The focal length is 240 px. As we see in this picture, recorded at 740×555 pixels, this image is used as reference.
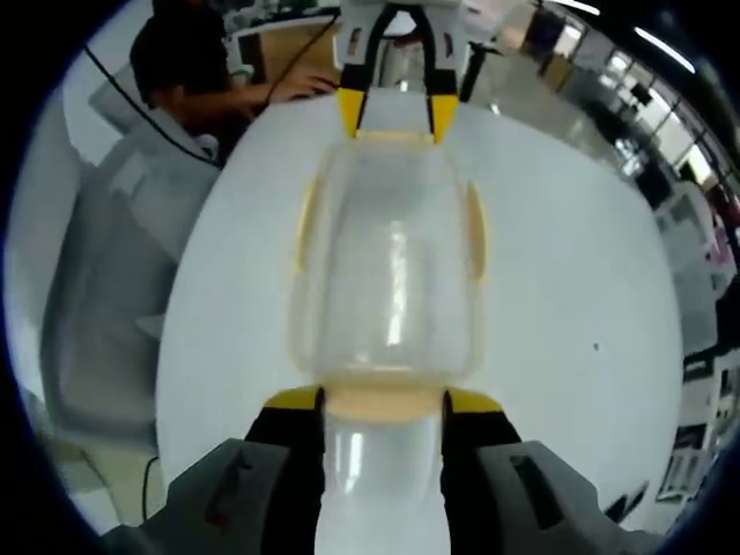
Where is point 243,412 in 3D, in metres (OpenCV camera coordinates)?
(-0.139, 0.133, 0.195)

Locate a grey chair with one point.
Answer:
(110, 265)

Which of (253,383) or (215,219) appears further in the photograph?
(215,219)

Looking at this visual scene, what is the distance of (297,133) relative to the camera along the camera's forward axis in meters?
0.33

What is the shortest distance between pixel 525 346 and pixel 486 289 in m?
0.08

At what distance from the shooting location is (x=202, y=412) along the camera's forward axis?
0.19 meters

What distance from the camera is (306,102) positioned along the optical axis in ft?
1.22

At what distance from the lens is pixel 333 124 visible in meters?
0.34

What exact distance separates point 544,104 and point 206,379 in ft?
12.75

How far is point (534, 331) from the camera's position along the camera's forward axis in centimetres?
24.6

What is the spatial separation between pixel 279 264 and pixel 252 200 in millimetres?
108

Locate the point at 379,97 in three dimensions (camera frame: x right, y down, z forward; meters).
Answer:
(-0.001, -0.363, 0.388)

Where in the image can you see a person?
(195, 69)

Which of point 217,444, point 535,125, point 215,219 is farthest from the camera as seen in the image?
point 535,125

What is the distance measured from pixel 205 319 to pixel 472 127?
1.702ft

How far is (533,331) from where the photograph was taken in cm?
24.6

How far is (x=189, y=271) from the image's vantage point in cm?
24.0

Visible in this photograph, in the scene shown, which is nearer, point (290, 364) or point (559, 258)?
point (290, 364)

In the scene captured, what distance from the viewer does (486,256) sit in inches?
10.77
